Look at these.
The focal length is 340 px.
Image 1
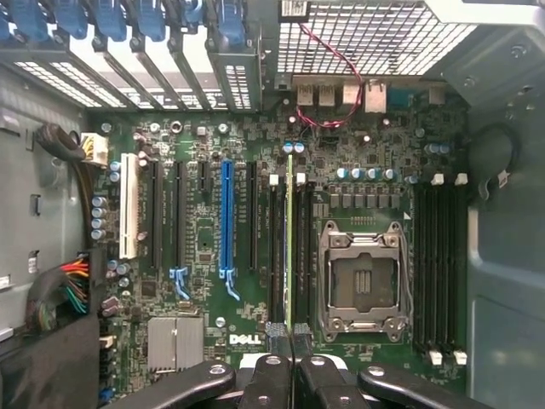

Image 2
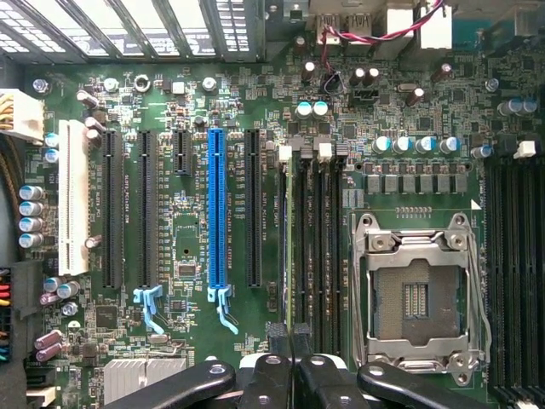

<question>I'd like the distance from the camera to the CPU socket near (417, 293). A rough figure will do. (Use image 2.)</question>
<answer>Roughly 198 mm</answer>
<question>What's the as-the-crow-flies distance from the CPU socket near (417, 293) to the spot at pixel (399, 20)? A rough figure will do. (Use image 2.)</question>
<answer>Roughly 153 mm</answer>
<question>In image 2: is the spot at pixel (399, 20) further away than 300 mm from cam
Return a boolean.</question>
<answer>False</answer>
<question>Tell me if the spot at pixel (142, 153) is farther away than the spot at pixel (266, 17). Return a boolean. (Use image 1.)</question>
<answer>True</answer>
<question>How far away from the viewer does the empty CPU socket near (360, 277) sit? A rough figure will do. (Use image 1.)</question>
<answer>Roughly 284 mm</answer>
